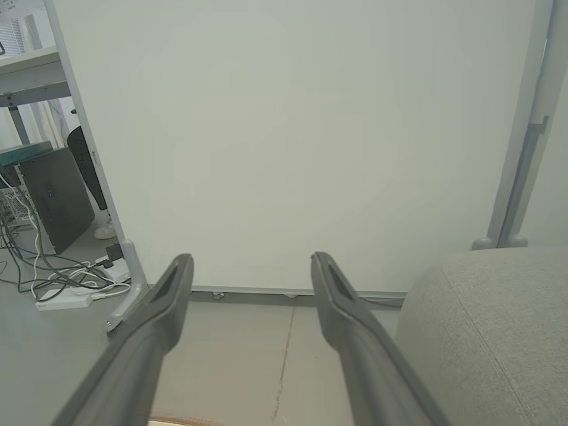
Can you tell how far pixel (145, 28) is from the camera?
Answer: 0.554 metres
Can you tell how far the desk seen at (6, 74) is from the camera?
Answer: 0.696 metres
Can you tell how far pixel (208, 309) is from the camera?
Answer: 0.817 metres
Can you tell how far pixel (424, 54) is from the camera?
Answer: 0.548 metres
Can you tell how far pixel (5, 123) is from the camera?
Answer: 1.645 metres
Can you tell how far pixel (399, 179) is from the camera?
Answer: 0.645 metres
